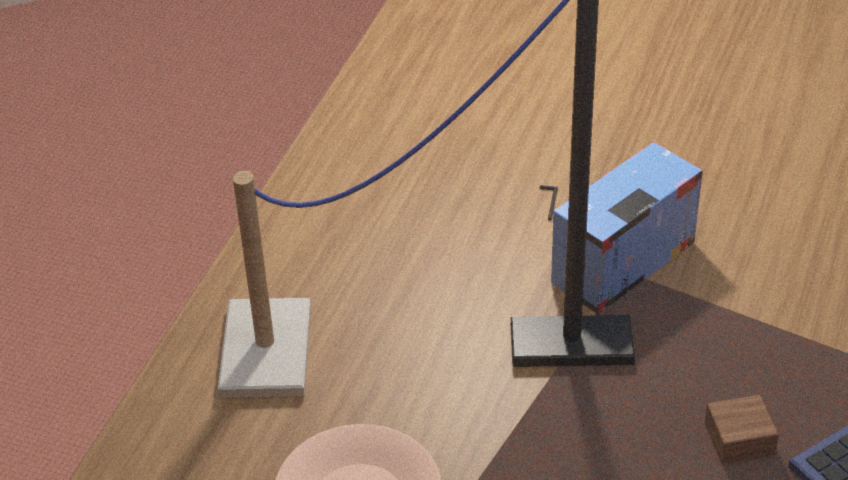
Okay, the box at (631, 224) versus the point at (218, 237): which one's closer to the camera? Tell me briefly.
The box at (631, 224) sits closer.
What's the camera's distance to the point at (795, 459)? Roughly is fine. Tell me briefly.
Around 1.4 m.
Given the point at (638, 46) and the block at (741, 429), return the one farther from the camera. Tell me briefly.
The point at (638, 46) is the farther one.
